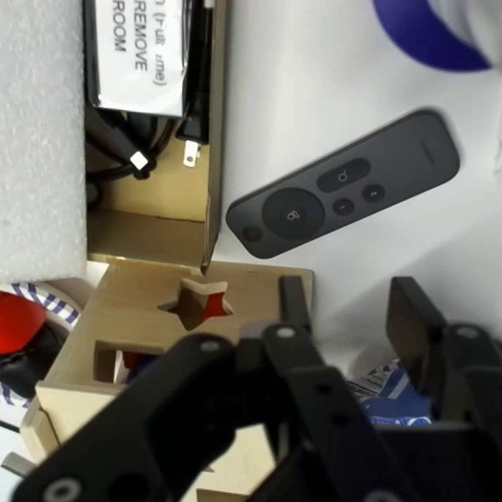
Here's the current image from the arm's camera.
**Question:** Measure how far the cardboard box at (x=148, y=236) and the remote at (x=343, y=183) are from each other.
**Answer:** 125 millimeters or so.

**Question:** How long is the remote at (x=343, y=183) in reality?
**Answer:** 141 millimeters end to end.

